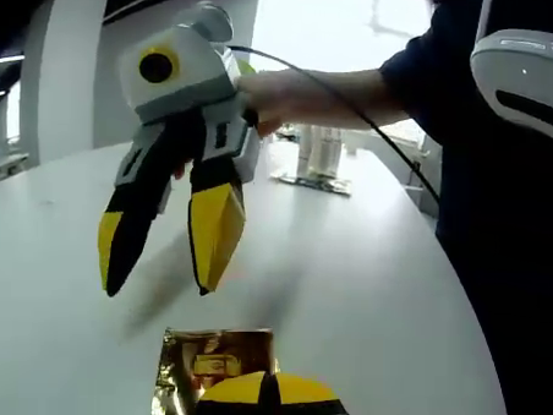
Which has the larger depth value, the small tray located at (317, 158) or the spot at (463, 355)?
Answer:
The small tray located at (317, 158).
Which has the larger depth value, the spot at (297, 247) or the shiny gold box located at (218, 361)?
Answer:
The spot at (297, 247).
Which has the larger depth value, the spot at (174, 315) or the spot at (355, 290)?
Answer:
The spot at (355, 290).
